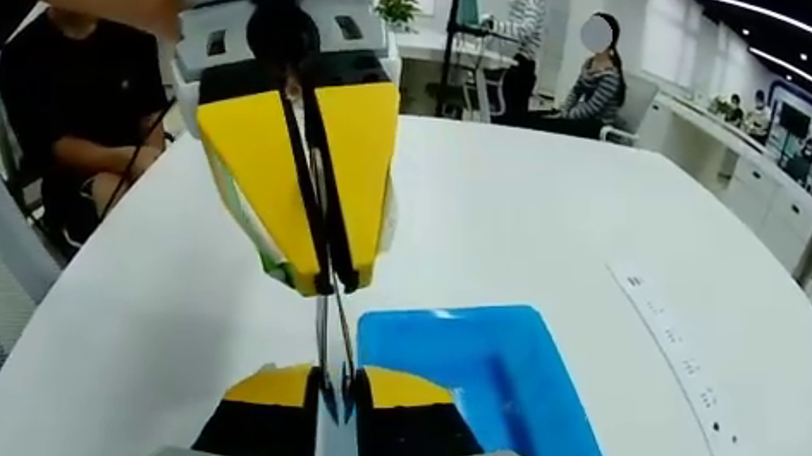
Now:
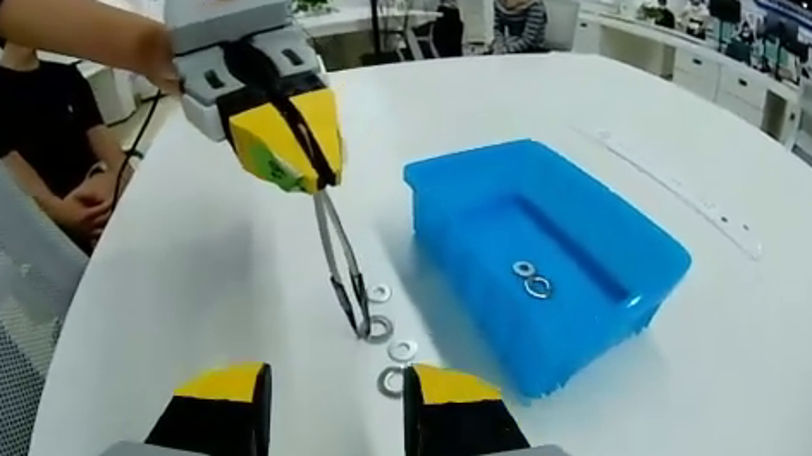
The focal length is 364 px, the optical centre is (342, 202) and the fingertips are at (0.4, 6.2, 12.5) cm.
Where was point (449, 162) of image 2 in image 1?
[423, 320]
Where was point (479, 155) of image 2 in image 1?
[465, 316]
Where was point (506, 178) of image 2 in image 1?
[491, 341]
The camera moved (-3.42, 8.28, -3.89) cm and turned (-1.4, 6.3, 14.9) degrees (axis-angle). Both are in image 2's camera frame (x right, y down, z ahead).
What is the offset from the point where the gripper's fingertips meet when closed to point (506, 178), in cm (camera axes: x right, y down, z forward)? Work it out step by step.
Same point in image 1: (491, 341)
Lens distortion: too large to triangulate
Depth ≈ 26.9 cm
Right of the camera ≈ 13.1 cm
Down from the camera ≈ -1.9 cm
From the fingertips = (right, down, depth) − fingertips = (13.1, -1.9, 26.9) − (0.4, 6.2, 12.5) = (12.7, -8.1, 14.4) cm
Would closing now pinch that exact spot? no
